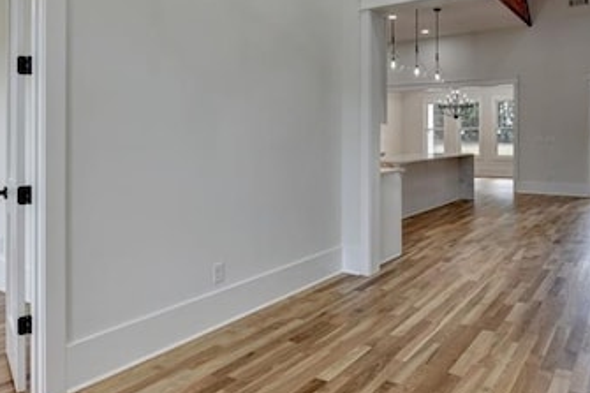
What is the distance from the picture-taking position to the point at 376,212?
4282 mm

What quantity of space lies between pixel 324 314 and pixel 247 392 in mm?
1035

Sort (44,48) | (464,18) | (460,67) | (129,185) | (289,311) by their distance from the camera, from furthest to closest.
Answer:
(460,67) > (464,18) > (289,311) > (129,185) > (44,48)

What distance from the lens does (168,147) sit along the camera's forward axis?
2931mm

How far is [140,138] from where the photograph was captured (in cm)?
279

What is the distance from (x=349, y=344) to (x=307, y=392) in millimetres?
557

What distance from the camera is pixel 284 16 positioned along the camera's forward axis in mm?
3581

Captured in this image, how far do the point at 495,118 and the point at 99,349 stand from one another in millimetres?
12111

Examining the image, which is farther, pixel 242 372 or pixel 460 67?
pixel 460 67

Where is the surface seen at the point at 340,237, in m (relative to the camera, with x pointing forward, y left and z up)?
(4.39, -0.44, -0.35)

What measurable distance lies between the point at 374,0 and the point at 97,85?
2.45m

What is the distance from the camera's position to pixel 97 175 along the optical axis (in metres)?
2.65

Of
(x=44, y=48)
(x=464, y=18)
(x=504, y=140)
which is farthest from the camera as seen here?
(x=504, y=140)

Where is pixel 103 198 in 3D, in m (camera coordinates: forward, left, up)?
(2.69, 0.96, 0.01)

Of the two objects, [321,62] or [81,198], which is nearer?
[81,198]

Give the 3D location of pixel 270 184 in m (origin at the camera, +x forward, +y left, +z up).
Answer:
(3.62, 0.16, 0.11)

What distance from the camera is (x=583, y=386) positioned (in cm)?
228

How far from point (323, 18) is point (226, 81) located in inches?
49.9

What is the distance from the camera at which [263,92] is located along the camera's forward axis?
3.48 m

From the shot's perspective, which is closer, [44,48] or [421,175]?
[44,48]

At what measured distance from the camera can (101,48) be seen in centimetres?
257

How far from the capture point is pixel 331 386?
2.49m

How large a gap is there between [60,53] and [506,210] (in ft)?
21.7
